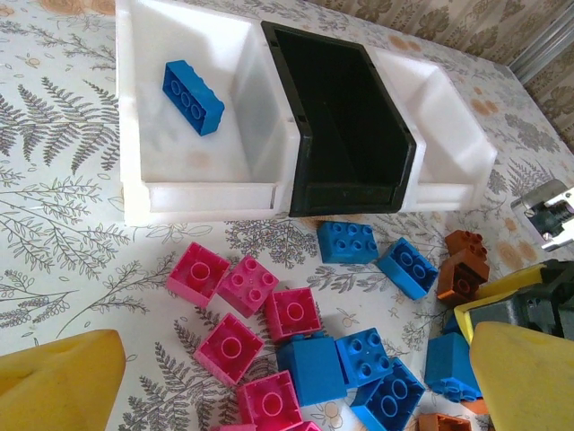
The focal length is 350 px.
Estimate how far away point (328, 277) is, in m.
0.302
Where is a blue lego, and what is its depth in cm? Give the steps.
Pixel: (193, 95)
Opposite edges: (165, 65), (217, 127)
Apparent span = √((217 - 165)² + (127 - 65)²) = 81 px
Physical span ≈ 7.0 cm
Distance = focal length · physical span / apparent span = 350 · 7.0 / 81 = 30.2 cm
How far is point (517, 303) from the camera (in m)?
0.234
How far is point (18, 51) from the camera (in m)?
0.296
